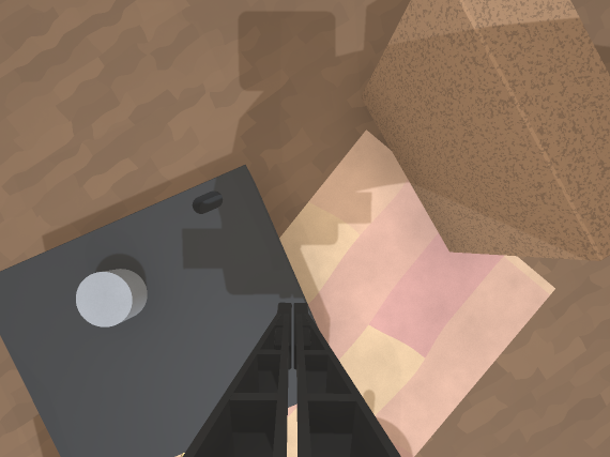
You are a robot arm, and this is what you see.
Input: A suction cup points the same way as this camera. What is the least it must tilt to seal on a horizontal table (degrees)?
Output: approximately 5°
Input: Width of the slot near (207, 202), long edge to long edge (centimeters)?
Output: approximately 1 cm
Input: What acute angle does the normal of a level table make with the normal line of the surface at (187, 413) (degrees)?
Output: approximately 0°
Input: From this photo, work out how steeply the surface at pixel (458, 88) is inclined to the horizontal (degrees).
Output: approximately 90°
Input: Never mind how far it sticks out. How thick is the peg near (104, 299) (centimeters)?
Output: approximately 3 cm
